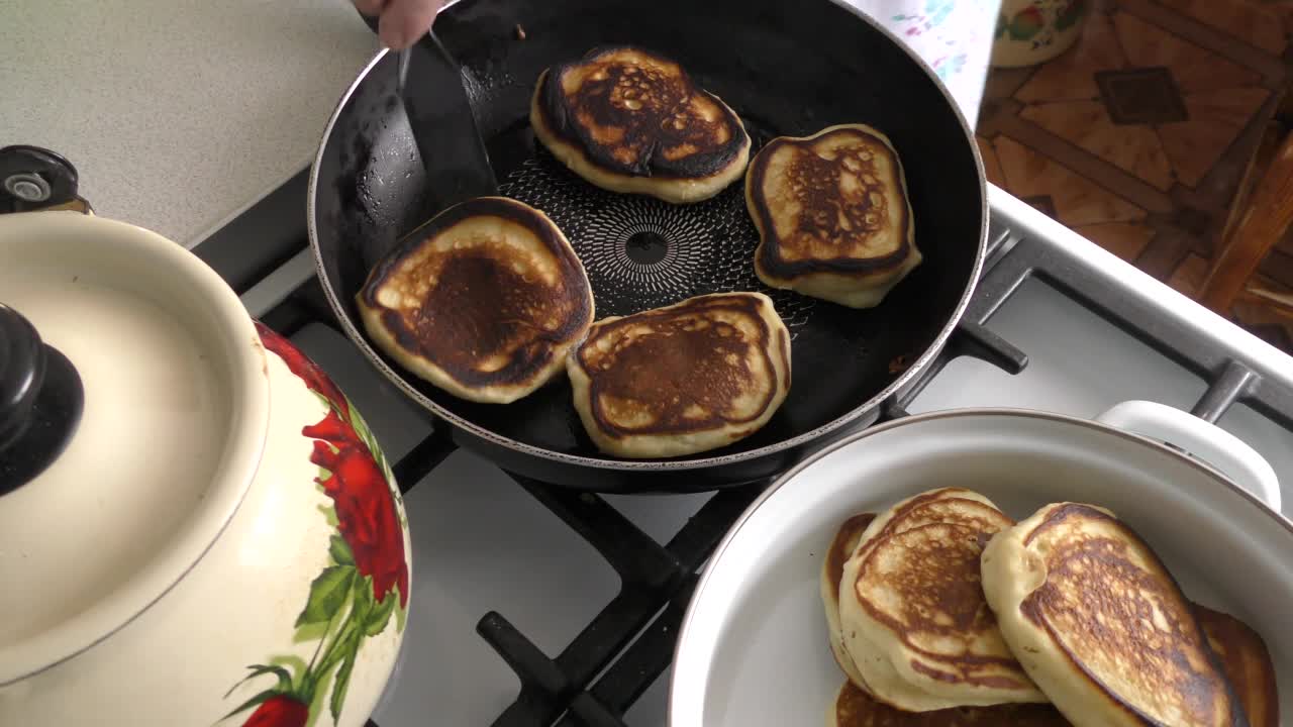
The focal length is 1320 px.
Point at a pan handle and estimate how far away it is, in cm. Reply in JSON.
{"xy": [1199, 444], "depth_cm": 45.4}
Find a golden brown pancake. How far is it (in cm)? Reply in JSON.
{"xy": [480, 300], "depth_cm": 55.1}
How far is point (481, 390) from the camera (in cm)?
52.6
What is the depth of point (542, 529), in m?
0.493
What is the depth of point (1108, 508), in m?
0.445
